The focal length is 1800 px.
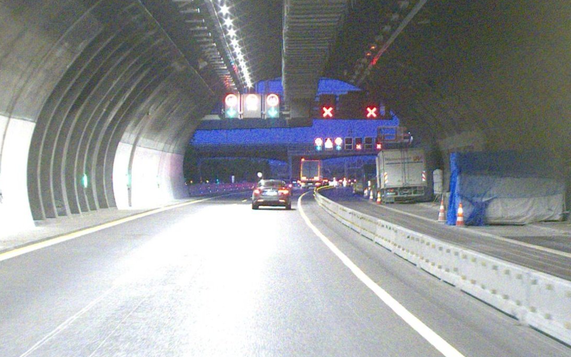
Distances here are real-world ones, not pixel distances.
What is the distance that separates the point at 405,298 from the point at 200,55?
5161cm

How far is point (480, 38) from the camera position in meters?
65.2

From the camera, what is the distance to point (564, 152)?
58.4 m

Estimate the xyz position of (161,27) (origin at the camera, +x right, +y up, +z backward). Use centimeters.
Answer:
(-406, 490, -5909)

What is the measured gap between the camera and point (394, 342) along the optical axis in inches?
656

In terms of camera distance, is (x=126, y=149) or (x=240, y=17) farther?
(x=126, y=149)

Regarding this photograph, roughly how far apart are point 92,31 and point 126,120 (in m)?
27.3

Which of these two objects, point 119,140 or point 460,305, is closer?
point 460,305

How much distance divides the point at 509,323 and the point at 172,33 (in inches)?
1770

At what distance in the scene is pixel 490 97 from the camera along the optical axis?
3029 inches

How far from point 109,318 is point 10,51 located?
71.0 ft

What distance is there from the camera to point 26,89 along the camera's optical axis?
147 ft

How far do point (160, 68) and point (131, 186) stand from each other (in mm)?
10178

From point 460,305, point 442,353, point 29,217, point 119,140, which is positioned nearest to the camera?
point 442,353

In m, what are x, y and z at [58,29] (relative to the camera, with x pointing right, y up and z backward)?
(-5.45, 3.54, -43.24)

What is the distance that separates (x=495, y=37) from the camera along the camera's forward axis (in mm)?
62012

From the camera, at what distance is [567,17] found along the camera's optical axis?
49.1 meters

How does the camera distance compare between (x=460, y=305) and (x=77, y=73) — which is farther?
(x=77, y=73)

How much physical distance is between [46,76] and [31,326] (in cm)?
2863

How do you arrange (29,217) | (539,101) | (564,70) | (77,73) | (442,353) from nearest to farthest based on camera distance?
1. (442,353)
2. (29,217)
3. (77,73)
4. (564,70)
5. (539,101)

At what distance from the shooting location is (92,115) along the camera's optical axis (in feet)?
199

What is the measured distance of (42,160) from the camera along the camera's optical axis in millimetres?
51268

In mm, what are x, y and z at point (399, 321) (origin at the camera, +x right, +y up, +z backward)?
(1200, -1506, -19025)
